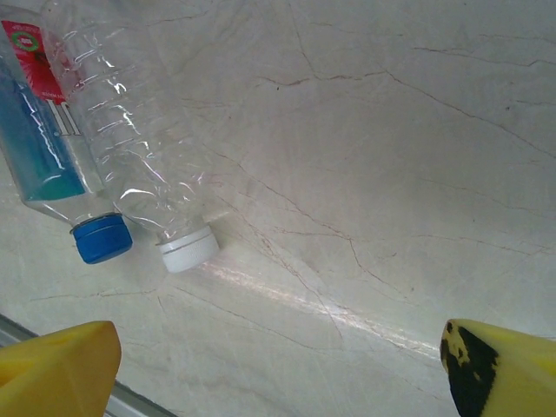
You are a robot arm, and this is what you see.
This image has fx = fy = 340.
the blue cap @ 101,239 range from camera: 20.1 centimeters
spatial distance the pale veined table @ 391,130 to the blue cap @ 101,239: 17.3 centimeters
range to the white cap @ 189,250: 18.7 centimeters
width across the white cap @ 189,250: 1.8 centimeters
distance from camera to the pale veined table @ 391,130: 16.9 centimeters
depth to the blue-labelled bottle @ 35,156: 19.3 centimeters
